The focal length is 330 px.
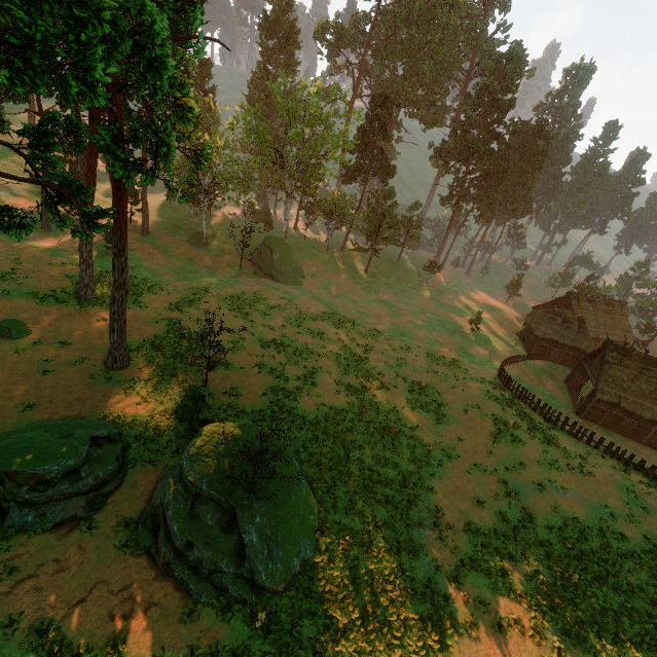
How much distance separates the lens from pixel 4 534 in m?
12.5

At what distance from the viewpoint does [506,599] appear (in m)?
15.0

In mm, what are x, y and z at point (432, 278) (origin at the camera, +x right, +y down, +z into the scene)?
(20351, -9853, 64522)

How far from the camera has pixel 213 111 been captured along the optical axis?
5826 centimetres

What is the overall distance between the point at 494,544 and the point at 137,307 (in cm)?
3123

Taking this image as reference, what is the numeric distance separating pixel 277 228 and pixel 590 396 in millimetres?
53094

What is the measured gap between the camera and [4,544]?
1222 cm

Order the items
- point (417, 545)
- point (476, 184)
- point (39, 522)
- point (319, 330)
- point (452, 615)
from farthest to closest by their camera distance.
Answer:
point (476, 184)
point (319, 330)
point (417, 545)
point (452, 615)
point (39, 522)

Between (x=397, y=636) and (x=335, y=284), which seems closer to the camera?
(x=397, y=636)

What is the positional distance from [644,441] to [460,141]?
46983 millimetres

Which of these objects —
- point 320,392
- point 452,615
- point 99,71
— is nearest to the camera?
point 99,71

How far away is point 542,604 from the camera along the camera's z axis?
598 inches

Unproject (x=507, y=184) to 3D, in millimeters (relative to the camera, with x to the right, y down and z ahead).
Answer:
(34742, -27935, 63931)

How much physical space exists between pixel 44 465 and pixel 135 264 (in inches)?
1177

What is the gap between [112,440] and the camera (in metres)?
17.0

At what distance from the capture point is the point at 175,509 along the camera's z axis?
13381 millimetres

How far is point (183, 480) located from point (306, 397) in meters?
11.7

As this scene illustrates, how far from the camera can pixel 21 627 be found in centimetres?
1053

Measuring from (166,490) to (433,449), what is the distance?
56.0ft

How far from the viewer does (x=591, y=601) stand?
1581 cm

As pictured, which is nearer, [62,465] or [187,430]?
[62,465]

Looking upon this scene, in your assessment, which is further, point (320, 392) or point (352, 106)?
point (352, 106)

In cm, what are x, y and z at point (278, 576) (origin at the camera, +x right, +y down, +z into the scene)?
(-206, 1012, 1344)
